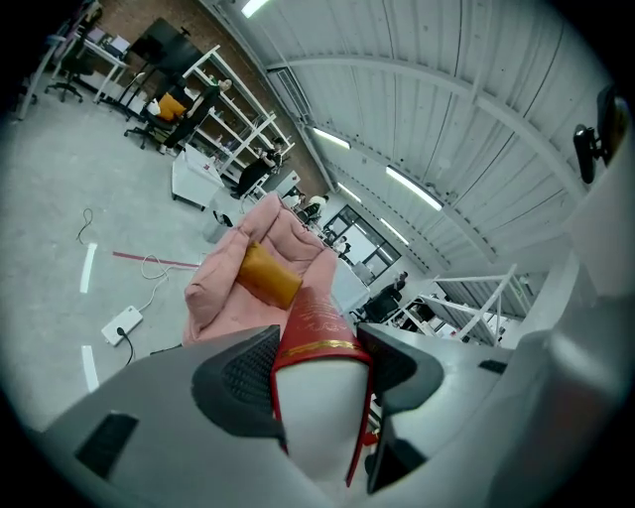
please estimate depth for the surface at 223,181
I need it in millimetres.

3112 millimetres

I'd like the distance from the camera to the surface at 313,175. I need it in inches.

215.0 inches

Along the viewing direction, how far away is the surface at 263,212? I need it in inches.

28.5 inches

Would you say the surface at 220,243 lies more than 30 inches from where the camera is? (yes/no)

no

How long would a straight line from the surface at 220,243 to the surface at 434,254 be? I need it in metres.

4.850 metres

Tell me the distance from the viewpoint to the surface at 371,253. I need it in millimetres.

4957 millimetres

